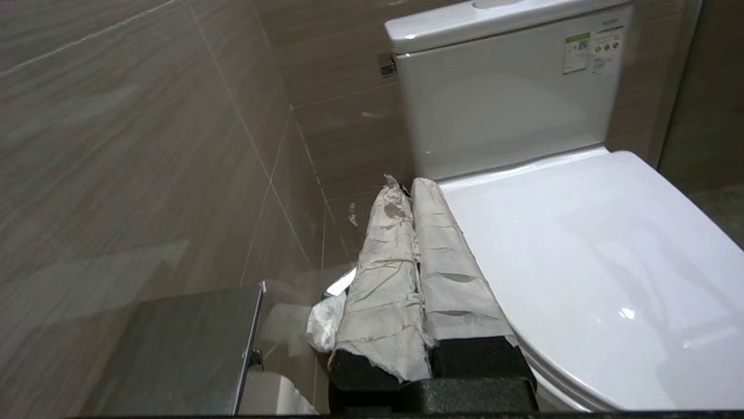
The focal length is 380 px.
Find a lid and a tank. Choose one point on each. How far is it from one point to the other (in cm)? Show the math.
Lid: at (581, 262), depth ~ 55.4 cm
Tank: at (500, 99), depth ~ 71.2 cm
Offset in the image plane ~ 29.7 cm
Depth offset = 71.2 - 55.4 = 15.8 cm
Straight-line distance = sqrt(offset in the image plane**2 + depth offset**2) = sqrt(29.7**2 + 15.8**2) = 33.6 cm
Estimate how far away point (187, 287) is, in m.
0.380
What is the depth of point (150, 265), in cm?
33.2
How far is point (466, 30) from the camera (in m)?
0.630
